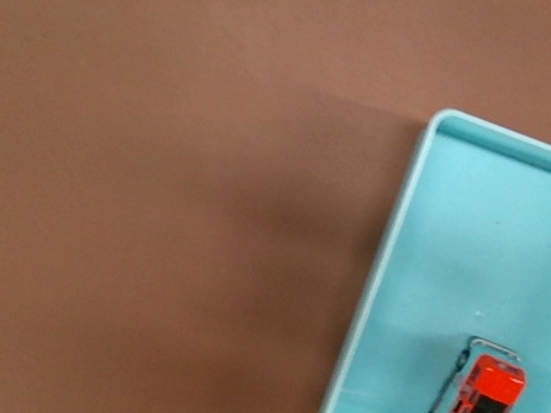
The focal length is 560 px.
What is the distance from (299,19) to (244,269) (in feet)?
0.731

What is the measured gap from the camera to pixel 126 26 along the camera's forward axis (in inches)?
19.57

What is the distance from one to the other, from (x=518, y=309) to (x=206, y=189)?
0.308 metres

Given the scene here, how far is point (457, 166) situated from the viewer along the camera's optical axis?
0.478m

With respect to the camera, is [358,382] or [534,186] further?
[358,382]

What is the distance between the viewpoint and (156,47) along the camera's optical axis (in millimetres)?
497

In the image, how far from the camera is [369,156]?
488 mm

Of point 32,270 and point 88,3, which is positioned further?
point 32,270

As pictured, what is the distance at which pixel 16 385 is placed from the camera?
0.557 m

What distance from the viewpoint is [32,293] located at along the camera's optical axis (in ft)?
1.775

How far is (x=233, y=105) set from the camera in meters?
0.495

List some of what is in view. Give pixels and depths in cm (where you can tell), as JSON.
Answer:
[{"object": "bus", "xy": [478, 412], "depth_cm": 45.2}, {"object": "box", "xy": [384, 259]}]

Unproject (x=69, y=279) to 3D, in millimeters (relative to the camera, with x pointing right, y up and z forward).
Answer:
(-190, -69, 535)

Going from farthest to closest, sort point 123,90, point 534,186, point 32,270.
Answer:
1. point 32,270
2. point 123,90
3. point 534,186

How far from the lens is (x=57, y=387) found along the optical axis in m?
0.553

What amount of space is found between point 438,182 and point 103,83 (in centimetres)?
30.2

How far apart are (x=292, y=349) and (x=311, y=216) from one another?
129 mm

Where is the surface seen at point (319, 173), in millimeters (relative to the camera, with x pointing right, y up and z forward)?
(40, 29, 495)
